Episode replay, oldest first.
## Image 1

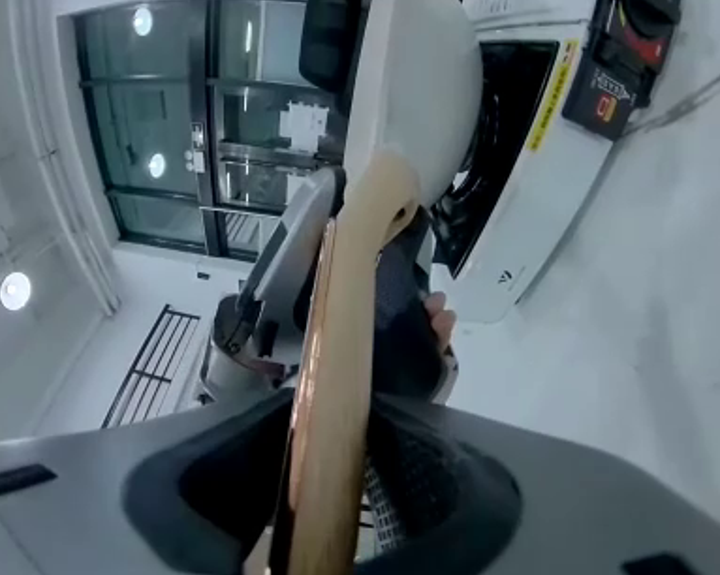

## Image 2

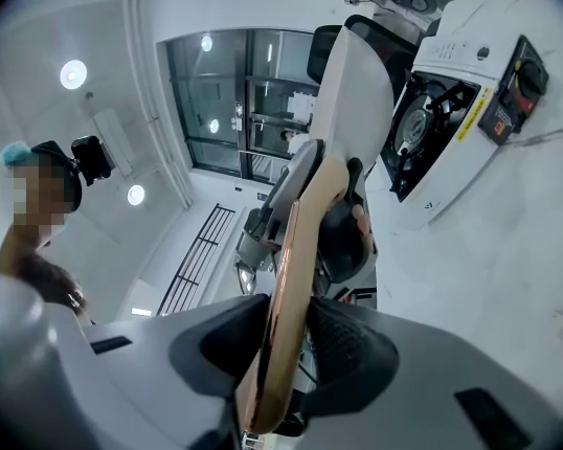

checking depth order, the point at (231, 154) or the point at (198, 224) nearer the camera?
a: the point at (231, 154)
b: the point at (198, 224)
a
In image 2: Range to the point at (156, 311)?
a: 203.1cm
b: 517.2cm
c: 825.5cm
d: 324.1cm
d
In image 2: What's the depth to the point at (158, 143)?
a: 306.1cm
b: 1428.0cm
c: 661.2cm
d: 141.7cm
a
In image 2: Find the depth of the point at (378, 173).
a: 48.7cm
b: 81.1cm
a
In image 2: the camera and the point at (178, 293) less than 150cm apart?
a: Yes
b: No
b
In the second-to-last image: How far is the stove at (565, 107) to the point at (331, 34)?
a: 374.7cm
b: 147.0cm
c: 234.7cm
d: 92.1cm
d
